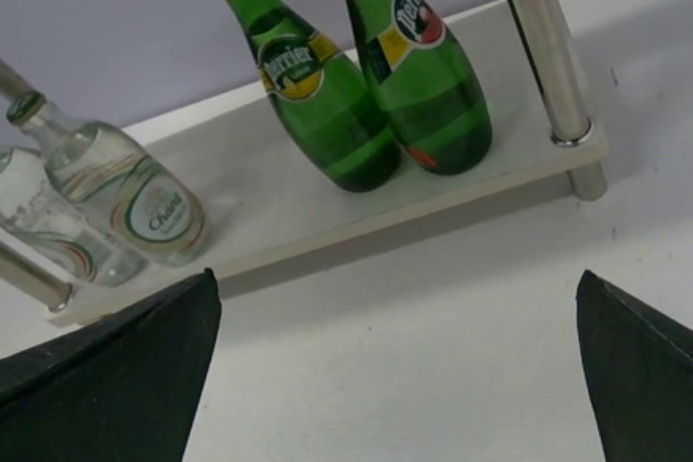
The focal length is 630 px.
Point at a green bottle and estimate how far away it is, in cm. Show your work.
Location: (415, 67)
Endpoints: (360, 60), (439, 19)
Span in pixels = sqrt((439 - 360)**2 + (60 - 19)**2) = 89 px
Actual span ~ 5.4 cm
Depth = focal length * actual span / span in pixels = 630 * 5.4 / 89 = 38.2 cm
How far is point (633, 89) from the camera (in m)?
0.515
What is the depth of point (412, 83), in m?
0.382
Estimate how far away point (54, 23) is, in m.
0.712
